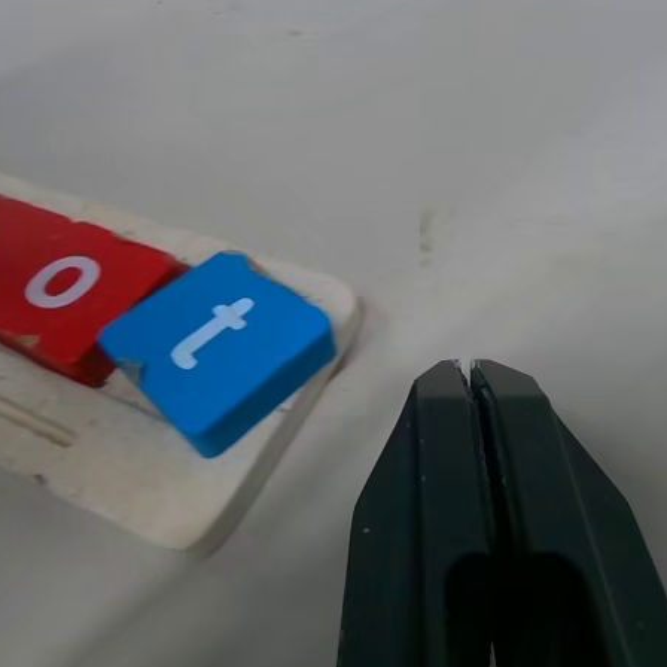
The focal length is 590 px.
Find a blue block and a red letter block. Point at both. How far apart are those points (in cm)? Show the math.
Blue block: at (224, 343), depth: about 10.2 cm
Red letter block: at (32, 279), depth: about 11.7 cm
Offset in the image plane: about 4.6 cm
Depth offset = 11.7 - 10.2 = 1.5 cm
Total distance = sqrt(offset in the image plane^2 + depth offset^2) = sqrt(4.6^2 + 1.5^2) = 4.8 cm
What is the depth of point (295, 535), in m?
0.090
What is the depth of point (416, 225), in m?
0.130
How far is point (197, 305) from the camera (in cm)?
10.8
